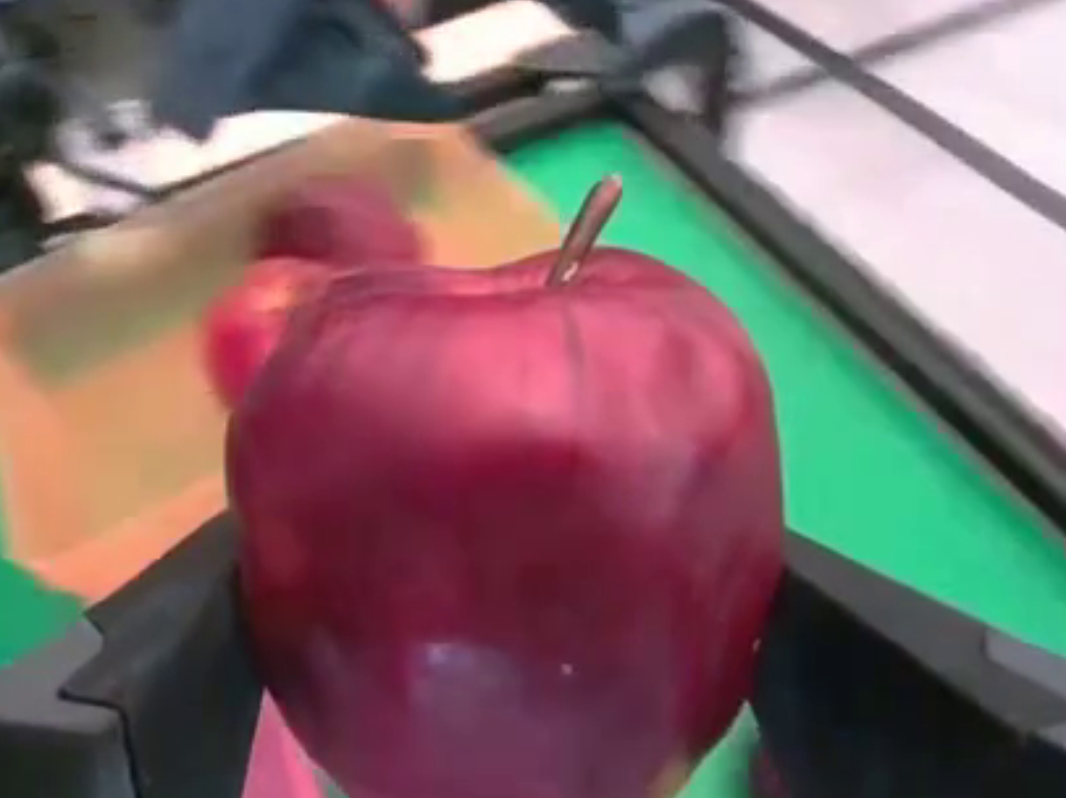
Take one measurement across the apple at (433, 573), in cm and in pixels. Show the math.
Physical size ≈ 5.4 cm
Opposite edges: (242, 590), (781, 543)
Apparent size = √((781 − 242)² + (590 − 543)²) = 541 px
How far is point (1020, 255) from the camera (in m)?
1.541
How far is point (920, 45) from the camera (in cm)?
201.3
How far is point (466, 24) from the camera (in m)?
0.650
